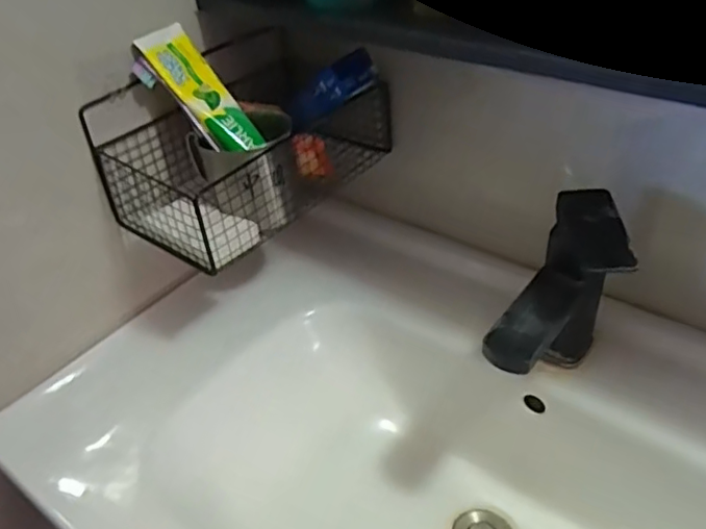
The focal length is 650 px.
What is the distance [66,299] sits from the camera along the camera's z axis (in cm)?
66.2

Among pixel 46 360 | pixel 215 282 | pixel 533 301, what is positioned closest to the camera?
pixel 533 301

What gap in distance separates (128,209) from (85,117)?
4.23 inches

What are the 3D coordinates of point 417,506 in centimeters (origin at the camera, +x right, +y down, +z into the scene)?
(6.5, 24.5, 65.5)

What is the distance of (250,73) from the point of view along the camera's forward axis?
0.74 metres

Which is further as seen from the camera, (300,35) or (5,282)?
(300,35)

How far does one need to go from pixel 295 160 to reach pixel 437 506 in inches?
14.70

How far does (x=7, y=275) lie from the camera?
0.63 meters

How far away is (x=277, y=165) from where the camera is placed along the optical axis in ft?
2.00

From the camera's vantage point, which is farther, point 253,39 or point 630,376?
point 253,39

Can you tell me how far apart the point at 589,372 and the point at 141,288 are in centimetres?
47.2

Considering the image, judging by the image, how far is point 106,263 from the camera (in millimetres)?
675

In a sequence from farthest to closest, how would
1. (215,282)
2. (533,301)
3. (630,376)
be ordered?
(215,282), (630,376), (533,301)

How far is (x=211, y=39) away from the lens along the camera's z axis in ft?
2.23

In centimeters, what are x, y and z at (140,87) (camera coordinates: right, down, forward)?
(-20.8, -17.2, 63.2)

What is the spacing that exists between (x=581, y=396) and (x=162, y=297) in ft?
1.49

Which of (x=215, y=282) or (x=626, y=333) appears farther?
(x=215, y=282)

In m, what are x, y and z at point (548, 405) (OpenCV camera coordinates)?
(0.184, 0.133, 0.610)

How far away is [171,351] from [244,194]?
214mm

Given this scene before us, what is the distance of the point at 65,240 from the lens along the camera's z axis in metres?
0.64

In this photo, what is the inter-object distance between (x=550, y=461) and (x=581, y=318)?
0.14m

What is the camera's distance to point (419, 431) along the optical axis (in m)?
0.67

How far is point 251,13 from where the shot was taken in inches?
27.91
